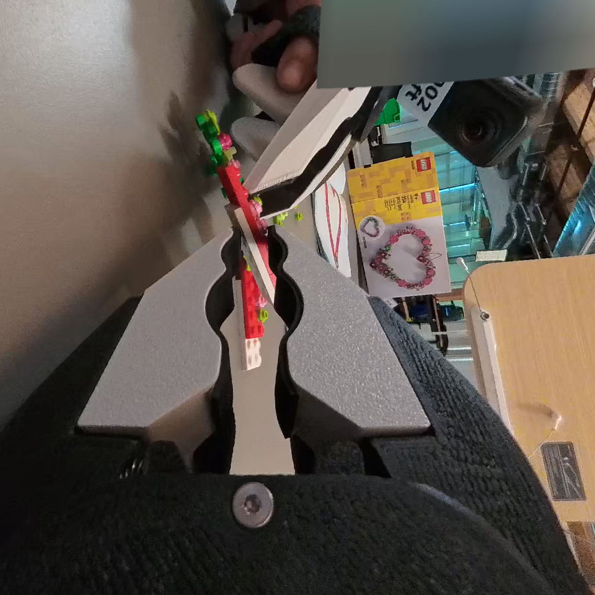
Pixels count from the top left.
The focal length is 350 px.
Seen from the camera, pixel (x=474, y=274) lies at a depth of 56.1 cm.
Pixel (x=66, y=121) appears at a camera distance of 9.4 cm.
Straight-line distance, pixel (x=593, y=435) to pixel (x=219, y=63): 63.9 cm.
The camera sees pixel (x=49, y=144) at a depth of 8.9 cm.
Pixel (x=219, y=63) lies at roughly 19.6 cm from the camera.
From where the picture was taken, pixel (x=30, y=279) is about 8.3 cm away.
